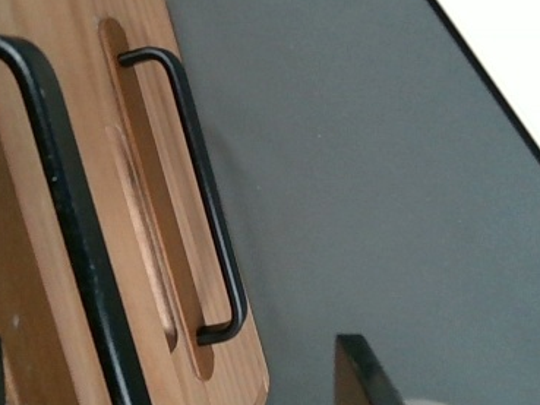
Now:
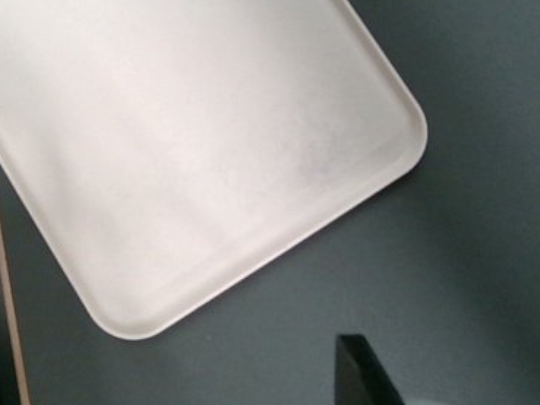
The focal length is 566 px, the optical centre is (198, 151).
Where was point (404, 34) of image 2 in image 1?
out of view
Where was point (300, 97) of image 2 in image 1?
out of view
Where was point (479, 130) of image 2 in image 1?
out of view
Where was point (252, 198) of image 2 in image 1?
out of view
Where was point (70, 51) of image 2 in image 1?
out of view
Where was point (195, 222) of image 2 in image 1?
out of view
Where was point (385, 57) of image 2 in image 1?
out of view
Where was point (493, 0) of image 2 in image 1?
out of view
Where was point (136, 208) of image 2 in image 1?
out of view
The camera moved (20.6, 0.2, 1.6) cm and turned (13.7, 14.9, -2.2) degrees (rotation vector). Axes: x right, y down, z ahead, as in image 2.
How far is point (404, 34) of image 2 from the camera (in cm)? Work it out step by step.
Same point in image 1: out of view, so can't triangulate
Depth ~ 41.0 cm
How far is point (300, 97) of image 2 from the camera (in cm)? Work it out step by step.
Same point in image 1: out of view, so can't triangulate
Depth ~ 40.7 cm
